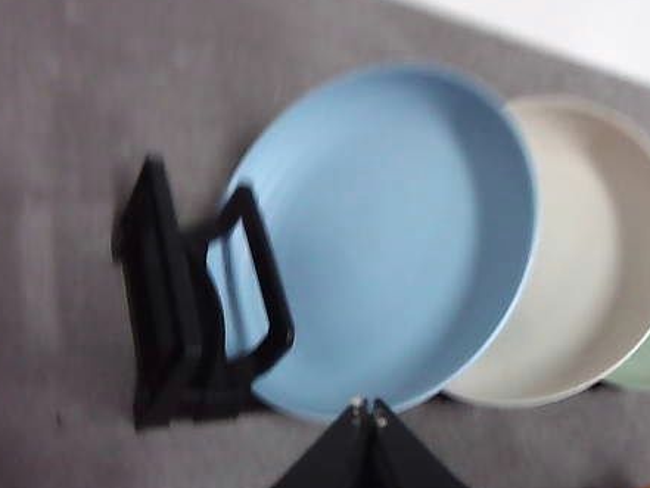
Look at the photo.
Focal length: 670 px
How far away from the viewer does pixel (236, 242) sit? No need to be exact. approx. 41 centimeters
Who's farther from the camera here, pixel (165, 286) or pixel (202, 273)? pixel (202, 273)
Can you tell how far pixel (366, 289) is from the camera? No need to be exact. approx. 37 centimeters
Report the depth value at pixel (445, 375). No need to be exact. approx. 33 centimeters
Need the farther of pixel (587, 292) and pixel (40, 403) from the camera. pixel (587, 292)
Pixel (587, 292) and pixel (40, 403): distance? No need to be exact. approx. 30 centimeters
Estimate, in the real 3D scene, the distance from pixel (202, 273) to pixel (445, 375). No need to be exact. approx. 15 centimeters
